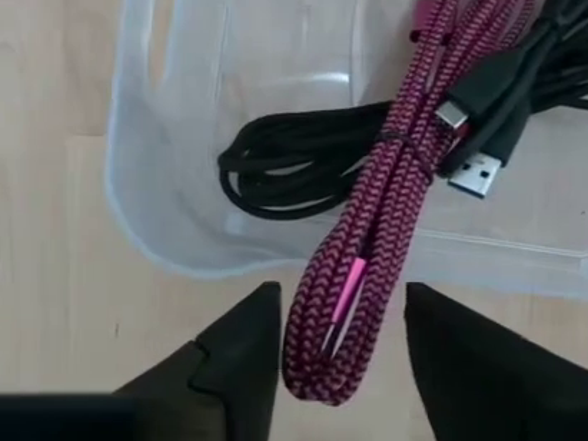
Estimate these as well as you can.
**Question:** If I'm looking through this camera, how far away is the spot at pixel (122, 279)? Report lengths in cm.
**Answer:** 17.3cm.

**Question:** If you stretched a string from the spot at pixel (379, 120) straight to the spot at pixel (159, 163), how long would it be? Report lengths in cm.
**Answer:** 8.0cm.

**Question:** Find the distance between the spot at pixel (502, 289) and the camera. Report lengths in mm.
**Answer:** 185mm.

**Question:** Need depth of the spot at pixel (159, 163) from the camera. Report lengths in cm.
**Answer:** 17.0cm.

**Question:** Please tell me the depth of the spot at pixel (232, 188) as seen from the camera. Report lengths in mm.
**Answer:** 156mm.

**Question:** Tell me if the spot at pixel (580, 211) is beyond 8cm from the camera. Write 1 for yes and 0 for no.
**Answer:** 1

